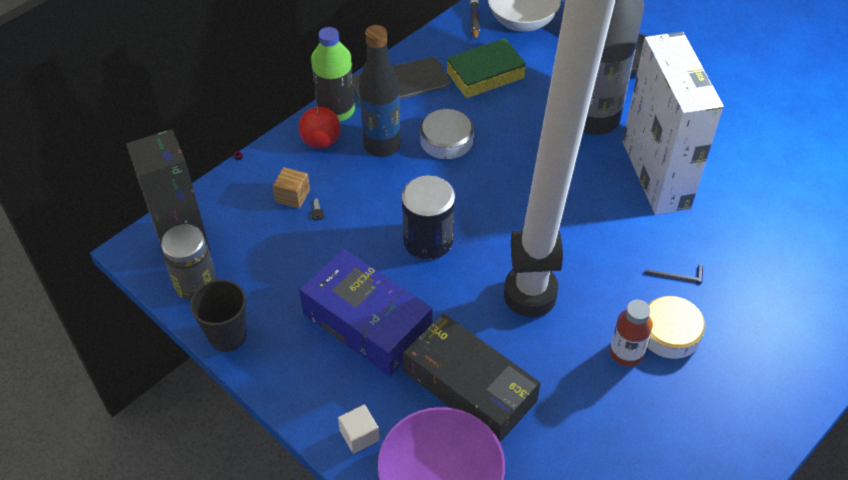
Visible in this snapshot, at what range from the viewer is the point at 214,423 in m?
2.319

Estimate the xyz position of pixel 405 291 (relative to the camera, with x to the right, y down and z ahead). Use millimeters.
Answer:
(-25, 70, 1391)

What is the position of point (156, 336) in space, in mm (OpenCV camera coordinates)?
(-594, 214, 2277)

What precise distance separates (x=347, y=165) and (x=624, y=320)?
0.524 meters

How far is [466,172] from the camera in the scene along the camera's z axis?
5.271 ft

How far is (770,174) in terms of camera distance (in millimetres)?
1601

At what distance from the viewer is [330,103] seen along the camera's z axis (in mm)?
1643

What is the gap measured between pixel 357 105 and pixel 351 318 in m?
0.468

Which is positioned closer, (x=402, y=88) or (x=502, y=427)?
(x=502, y=427)

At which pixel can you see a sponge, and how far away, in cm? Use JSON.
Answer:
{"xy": [486, 67], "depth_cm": 170.5}

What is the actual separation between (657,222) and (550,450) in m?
0.420

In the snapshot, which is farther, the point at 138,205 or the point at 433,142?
the point at 138,205

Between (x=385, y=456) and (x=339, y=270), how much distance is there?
27.4 centimetres

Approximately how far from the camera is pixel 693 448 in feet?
4.312

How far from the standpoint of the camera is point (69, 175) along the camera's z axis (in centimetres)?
180.8

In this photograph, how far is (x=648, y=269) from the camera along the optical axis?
1481 mm

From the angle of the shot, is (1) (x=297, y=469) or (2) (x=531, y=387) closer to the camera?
(2) (x=531, y=387)

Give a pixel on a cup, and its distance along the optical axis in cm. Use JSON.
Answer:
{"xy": [218, 309], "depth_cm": 141.2}

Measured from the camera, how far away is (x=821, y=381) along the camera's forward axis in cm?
137.4
